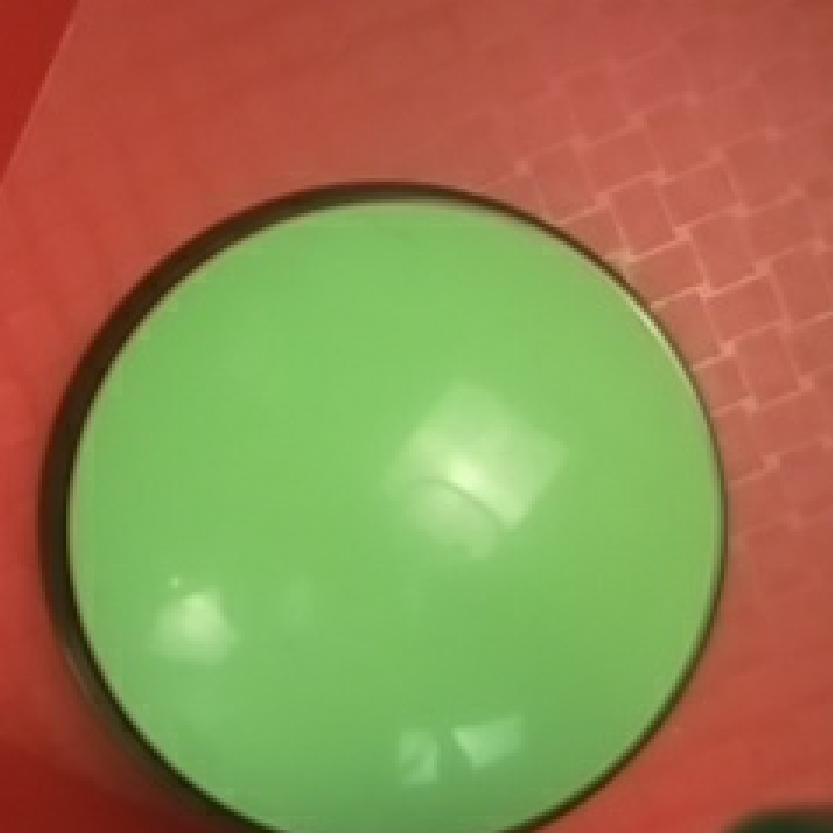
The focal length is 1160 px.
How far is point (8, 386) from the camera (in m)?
0.157
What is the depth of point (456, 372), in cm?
12.0
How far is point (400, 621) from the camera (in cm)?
12.1
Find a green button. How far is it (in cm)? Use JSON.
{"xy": [383, 512], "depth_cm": 12.1}
